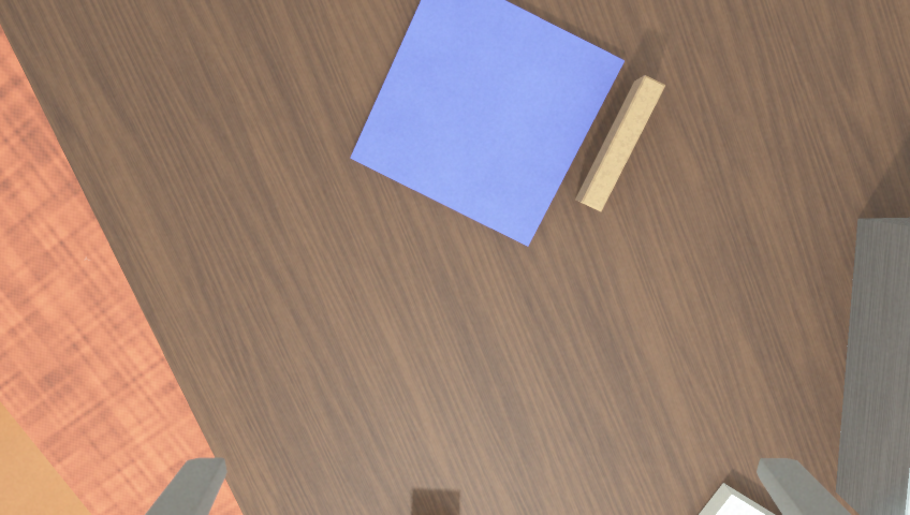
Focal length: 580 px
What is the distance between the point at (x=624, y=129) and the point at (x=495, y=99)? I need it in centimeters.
Around 5.8 cm
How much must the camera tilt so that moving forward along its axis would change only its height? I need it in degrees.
Around 10°
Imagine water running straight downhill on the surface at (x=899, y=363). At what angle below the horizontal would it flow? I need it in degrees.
Around 90°
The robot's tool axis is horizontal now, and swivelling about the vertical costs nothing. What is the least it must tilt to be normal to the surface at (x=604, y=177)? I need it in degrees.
Around 90°
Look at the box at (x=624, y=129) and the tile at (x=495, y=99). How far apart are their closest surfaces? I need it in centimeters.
Around 0.8 cm
